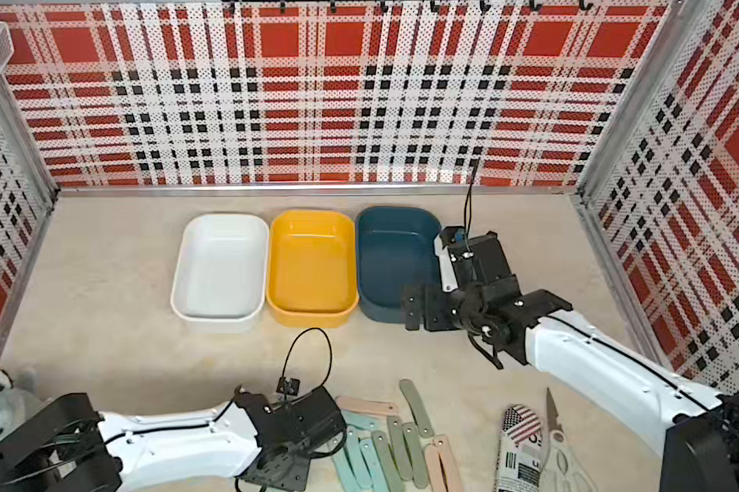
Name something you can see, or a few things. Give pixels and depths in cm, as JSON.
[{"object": "sage green knife top", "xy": [406, 386], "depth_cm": 95.3}, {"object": "yellow storage box", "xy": [311, 278], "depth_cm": 108.5}, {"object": "sage knife", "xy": [391, 478], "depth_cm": 84.3}, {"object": "sage knife", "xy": [397, 442], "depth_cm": 88.1}, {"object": "pink knife", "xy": [446, 483], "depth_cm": 84.0}]
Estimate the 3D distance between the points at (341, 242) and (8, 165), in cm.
68.4
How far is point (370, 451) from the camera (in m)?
0.871
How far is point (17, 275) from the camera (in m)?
1.160
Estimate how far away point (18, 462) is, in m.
0.459
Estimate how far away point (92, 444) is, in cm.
48.1
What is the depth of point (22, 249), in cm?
118.9
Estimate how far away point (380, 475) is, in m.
0.850
